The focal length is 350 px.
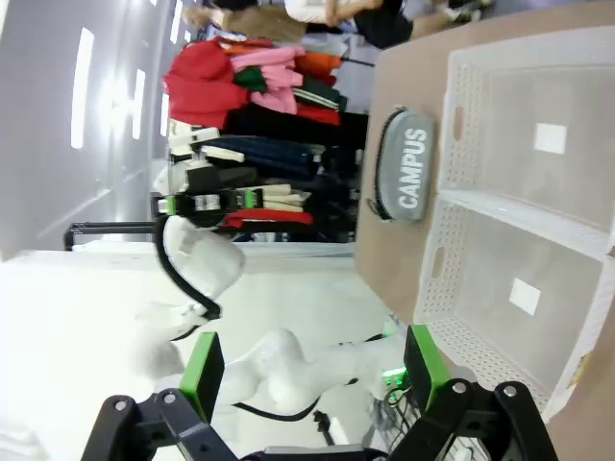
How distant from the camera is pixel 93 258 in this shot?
176.6 cm

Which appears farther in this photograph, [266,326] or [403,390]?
[266,326]

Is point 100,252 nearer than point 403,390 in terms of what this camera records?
No

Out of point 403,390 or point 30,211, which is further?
point 30,211

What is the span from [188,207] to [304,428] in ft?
7.276

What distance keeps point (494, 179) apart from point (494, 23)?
0.250 meters

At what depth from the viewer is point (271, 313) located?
6.357 feet

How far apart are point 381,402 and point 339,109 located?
4.590 feet

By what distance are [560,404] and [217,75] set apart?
5.618 ft

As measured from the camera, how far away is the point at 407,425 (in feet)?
2.665

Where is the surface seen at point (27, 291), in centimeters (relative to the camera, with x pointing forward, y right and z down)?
(154.0, -164.2, 31.7)

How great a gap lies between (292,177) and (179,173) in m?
1.417

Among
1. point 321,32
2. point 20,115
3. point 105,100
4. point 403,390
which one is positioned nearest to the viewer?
point 403,390

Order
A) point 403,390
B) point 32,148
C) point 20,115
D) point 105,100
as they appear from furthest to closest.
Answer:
1. point 105,100
2. point 32,148
3. point 20,115
4. point 403,390

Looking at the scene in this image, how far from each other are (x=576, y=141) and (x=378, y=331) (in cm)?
201.6

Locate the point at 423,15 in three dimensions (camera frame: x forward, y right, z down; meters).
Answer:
(1.460, 0.581, -1.127)

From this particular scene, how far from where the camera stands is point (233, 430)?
207.8 centimetres

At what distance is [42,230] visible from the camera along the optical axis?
2001 millimetres

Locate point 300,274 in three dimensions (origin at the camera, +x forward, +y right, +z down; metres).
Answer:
(1.919, -0.049, 0.205)

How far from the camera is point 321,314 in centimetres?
202.5

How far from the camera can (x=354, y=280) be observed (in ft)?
6.653

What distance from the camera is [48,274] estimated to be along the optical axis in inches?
61.11

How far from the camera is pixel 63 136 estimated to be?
222.4cm
